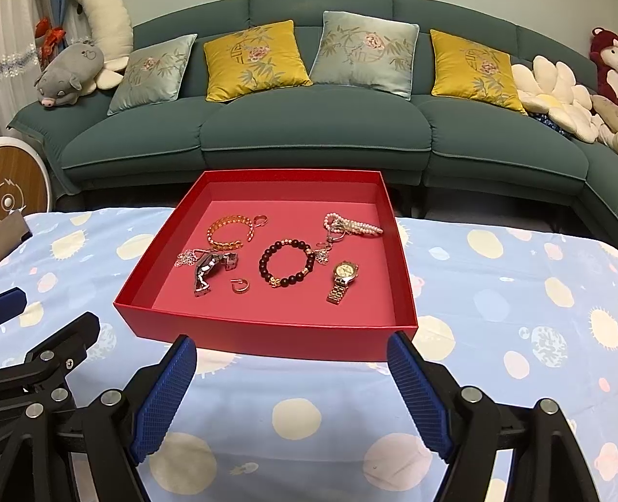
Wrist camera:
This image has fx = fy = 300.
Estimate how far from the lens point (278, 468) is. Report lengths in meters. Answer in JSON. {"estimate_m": 0.16}
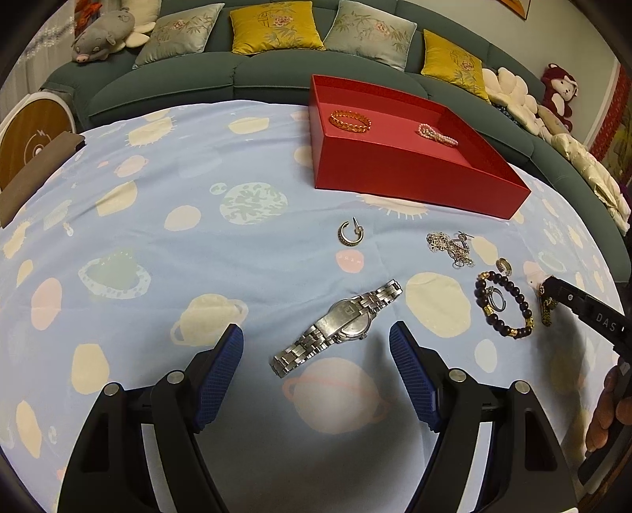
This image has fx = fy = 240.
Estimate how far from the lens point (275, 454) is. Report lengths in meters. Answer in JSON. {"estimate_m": 0.09}
